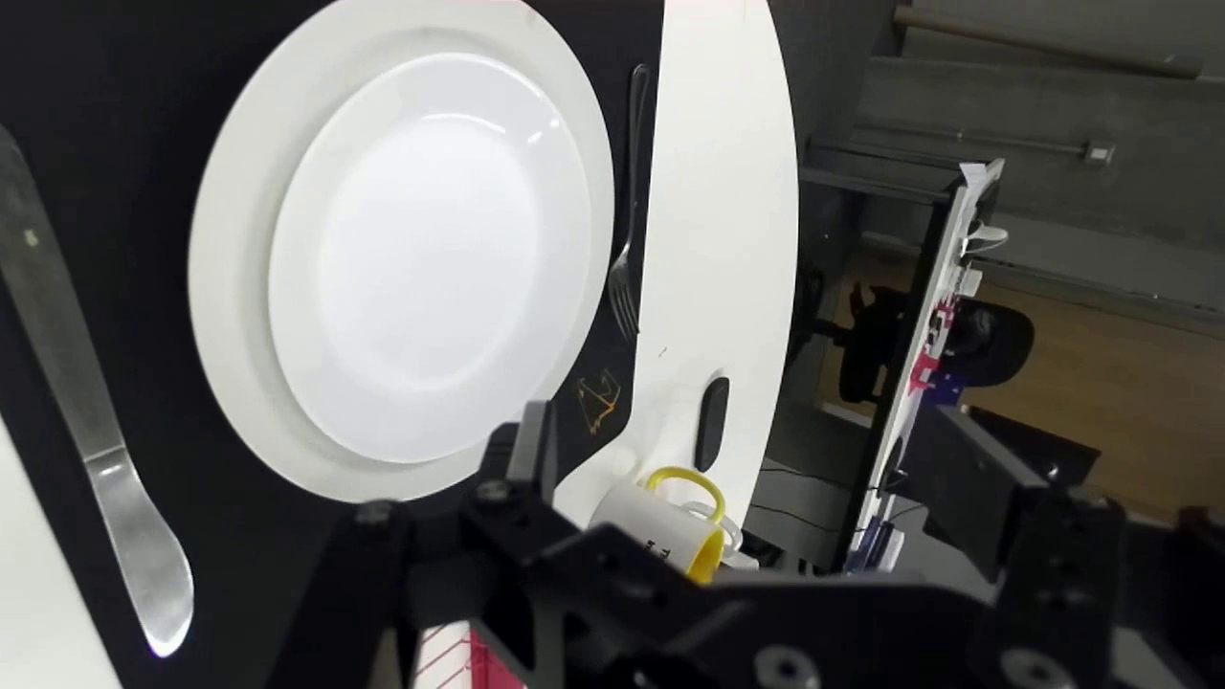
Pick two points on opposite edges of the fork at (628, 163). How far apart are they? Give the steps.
Physical span: about 18.0 cm
Endpoints: (621, 332), (633, 71)
Span in the image = sqrt((633 - 621)^2 + (332 - 71)^2) = 261 px
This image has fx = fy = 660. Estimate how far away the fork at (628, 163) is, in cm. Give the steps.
Distance = focal length * physical span / span in the image = 660 * 18.0 / 261 = 45.5 cm
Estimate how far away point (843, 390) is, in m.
3.035
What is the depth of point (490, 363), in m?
0.365
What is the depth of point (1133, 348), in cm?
303.2
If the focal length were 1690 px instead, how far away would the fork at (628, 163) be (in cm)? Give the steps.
Distance = focal length * physical span / span in the image = 1690 * 18.0 / 261 = 116.6 cm
